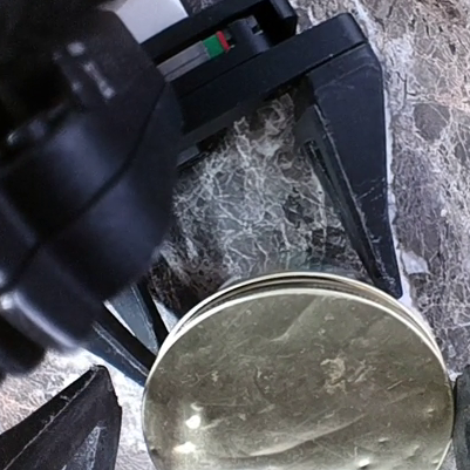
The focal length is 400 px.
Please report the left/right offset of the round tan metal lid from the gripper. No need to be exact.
3 mm to the right.
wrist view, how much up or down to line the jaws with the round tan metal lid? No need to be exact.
11 mm up.
